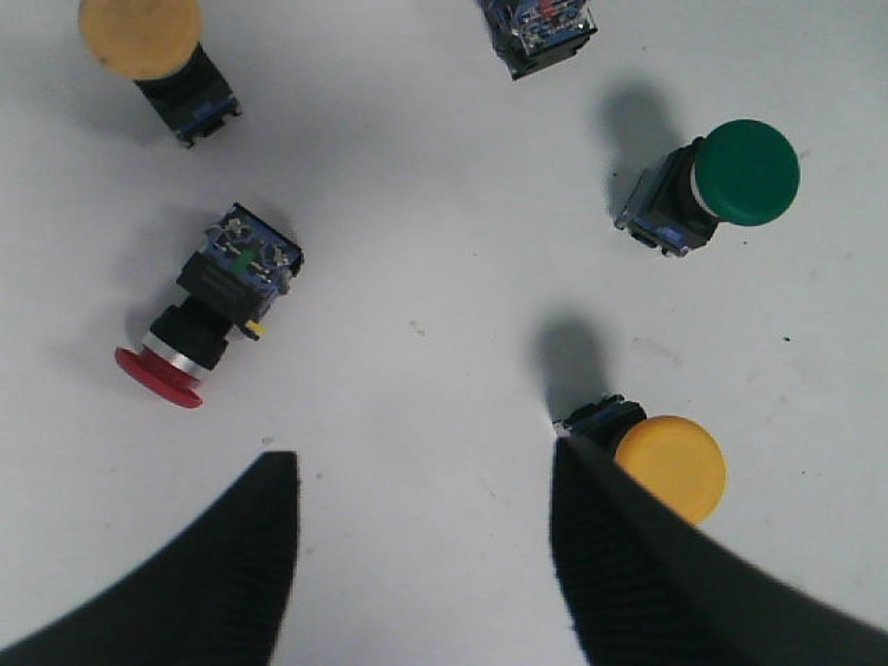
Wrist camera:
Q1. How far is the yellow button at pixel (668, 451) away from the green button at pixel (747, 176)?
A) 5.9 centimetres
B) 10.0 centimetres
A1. B) 10.0 centimetres

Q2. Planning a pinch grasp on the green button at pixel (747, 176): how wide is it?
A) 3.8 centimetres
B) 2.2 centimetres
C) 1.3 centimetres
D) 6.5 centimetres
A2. A) 3.8 centimetres

